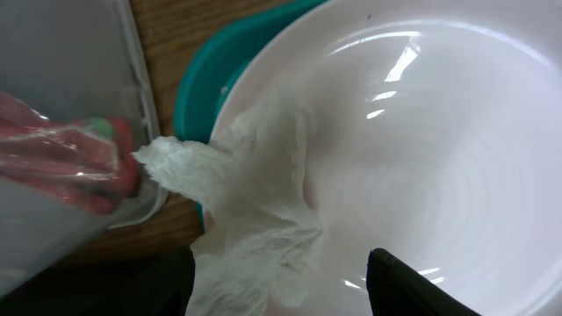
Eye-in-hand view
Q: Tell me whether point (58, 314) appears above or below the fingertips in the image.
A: below
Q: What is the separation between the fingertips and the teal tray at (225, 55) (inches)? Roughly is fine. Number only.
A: 4
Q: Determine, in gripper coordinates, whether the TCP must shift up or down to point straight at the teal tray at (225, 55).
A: up
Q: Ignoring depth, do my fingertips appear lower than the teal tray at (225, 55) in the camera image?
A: yes
